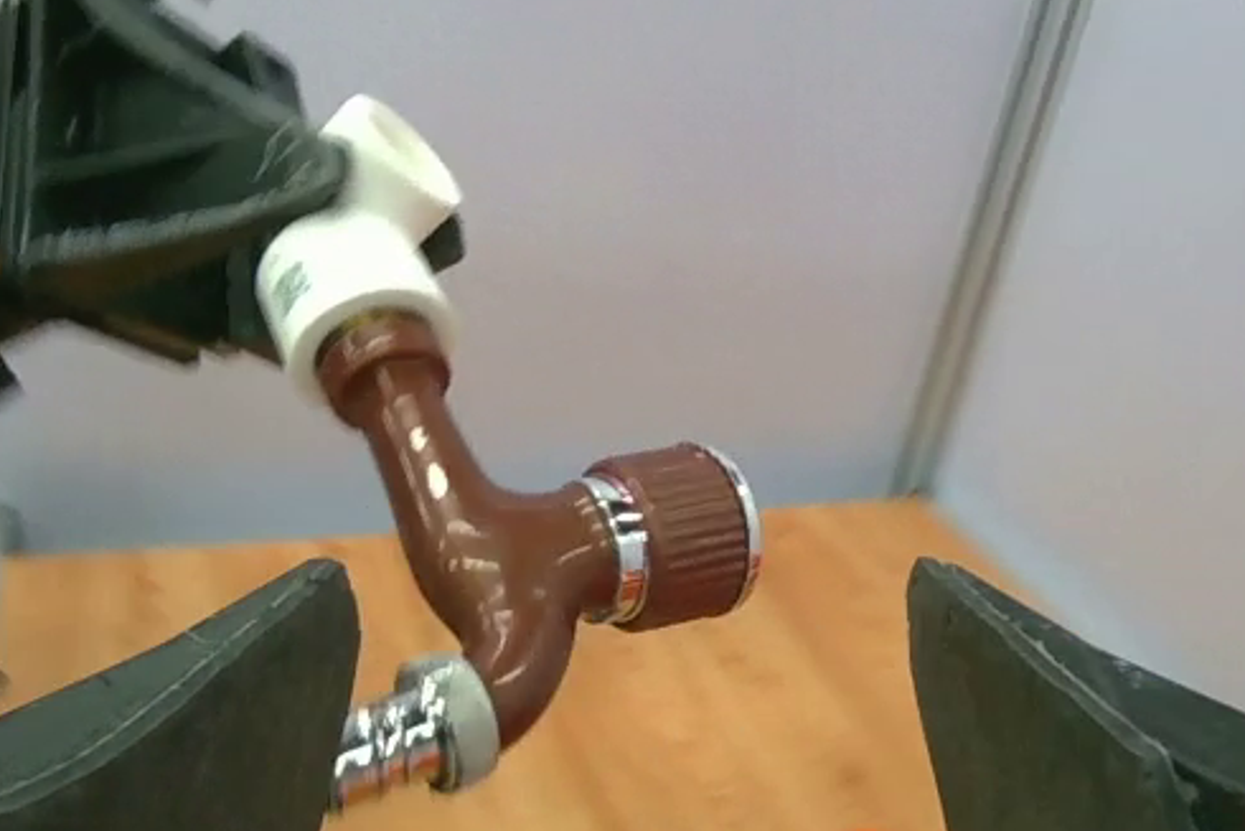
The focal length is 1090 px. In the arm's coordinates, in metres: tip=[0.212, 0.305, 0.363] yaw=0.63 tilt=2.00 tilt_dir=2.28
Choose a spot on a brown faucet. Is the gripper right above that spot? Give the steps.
Brown faucet: pixel (626, 550)
Going straight down, the gripper lands: below the image
Offset right in the image ~ 0.006 m
Offset up in the image ~ 0.060 m
Image right, in the arm's axes = (cos(yaw), sin(yaw)) = (cos(0.63), sin(0.63)) = (0.808, 0.589)
Image up, in the arm's axes = (-sin(yaw), cos(yaw)) = (-0.589, 0.808)
Move = offset right * image right + offset up * image up = 0.006 * (0.808, 0.589) + 0.060 * (-0.589, 0.808) = (-0.030, 0.052) m
Goal = tip + move = (0.212, 0.305) + (-0.030, 0.052) = (0.182, 0.357) m
Distance to move = sqrt((-0.030)**2 + 0.052**2) = 0.060 m
Lined up (within 0.02 m)? 0.060 >= 0.02, so no
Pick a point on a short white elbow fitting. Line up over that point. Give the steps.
Short white elbow fitting: pixel (341, 270)
Going straight down, the gripper lands: below the image
Offset right in the image ~ -0.061 m
Offset up in the image ~ 0.096 m
Image right, in the arm's axes = (cos(yaw), sin(yaw)) = (cos(0.63), sin(0.63)) = (0.808, 0.589)
Image up, in the arm's axes = (-sin(yaw), cos(yaw)) = (-0.589, 0.808)
Move = offset right * image right + offset up * image up = -0.061 * (0.808, 0.589) + 0.096 * (-0.589, 0.808) = (-0.106, 0.042) m
Goal = tip + move = (0.212, 0.305) + (-0.106, 0.042) = (0.106, 0.347) m
Distance to move = sqrt((-0.106)**2 + 0.042**2) = 0.114 m
Lined up before the move (within 0.02 m)? 0.114 >= 0.02, so no
